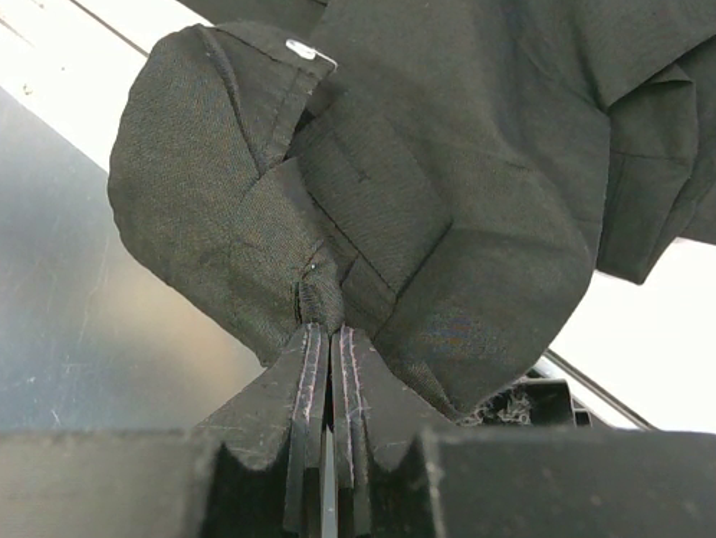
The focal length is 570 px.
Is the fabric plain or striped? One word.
Plain
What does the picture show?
A gripper's dark jaws are closed on a bunched-up piece of dark fabric lying over a white and metallic grey surface.
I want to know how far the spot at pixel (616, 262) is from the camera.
34.6 cm
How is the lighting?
Bright, with some overexposed white areas
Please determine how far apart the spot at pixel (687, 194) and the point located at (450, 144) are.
15.1 cm
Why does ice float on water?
Ice floats because it is less dense than liquid water.
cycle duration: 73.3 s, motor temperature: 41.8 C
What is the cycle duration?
The cycle duration is 73.3 s.
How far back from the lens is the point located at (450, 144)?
26.5 cm
